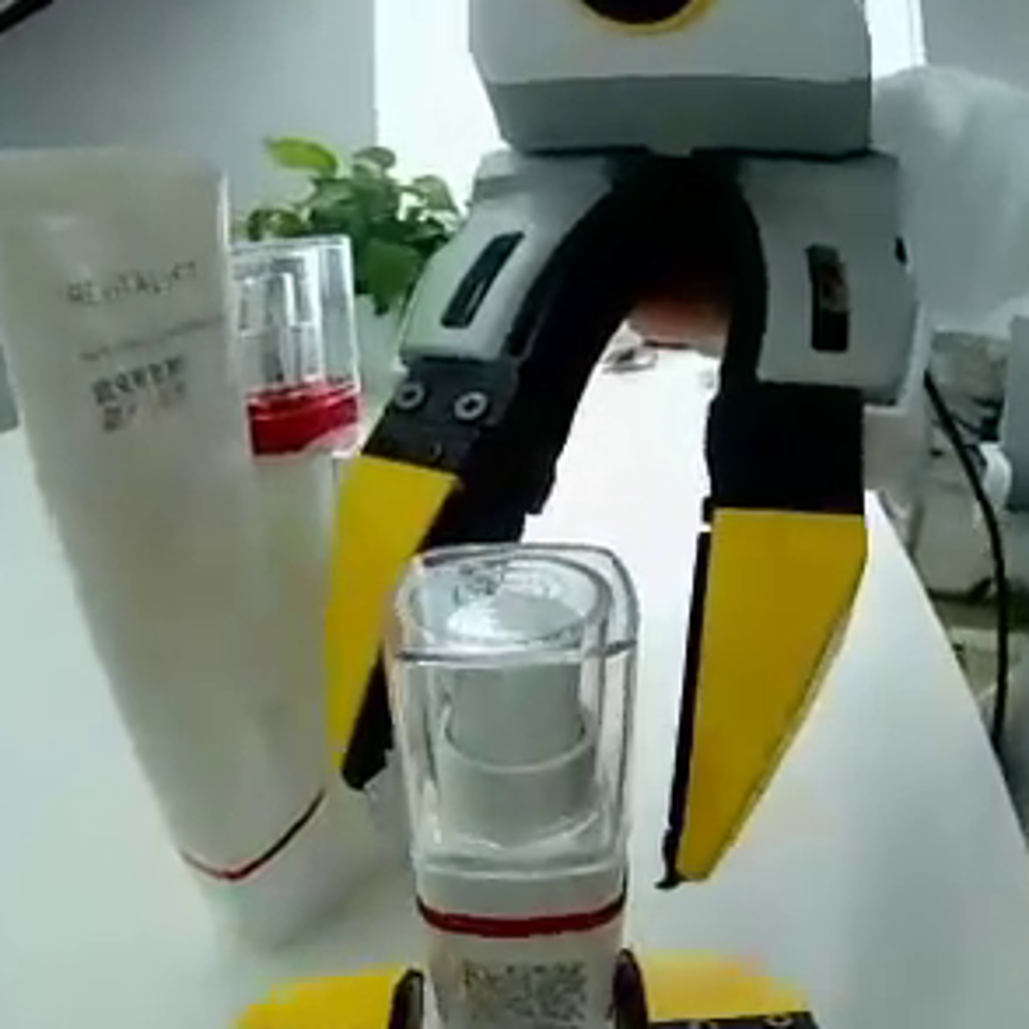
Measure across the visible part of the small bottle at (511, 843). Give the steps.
Real size ≈ 2.6 cm
Opposite edges: (411, 843), (624, 843)
Apparent size = 624 − 411 = 213 px
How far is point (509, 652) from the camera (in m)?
0.073
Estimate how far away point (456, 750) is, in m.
0.078
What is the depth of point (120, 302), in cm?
10.7
